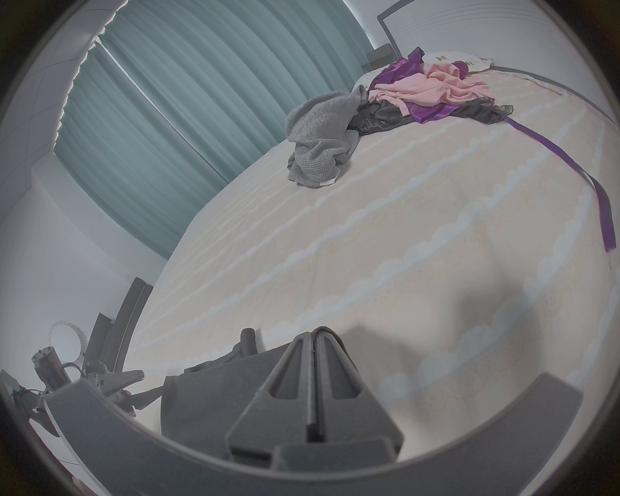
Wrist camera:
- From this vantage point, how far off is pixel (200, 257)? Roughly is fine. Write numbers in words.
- Forty-three centimetres
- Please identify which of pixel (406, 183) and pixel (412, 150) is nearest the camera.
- Pixel (406, 183)
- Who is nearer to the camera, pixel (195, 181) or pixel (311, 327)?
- Pixel (311, 327)
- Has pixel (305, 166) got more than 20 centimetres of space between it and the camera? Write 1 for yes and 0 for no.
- 1
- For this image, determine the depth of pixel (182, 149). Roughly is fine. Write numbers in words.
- One hundred fifteen centimetres
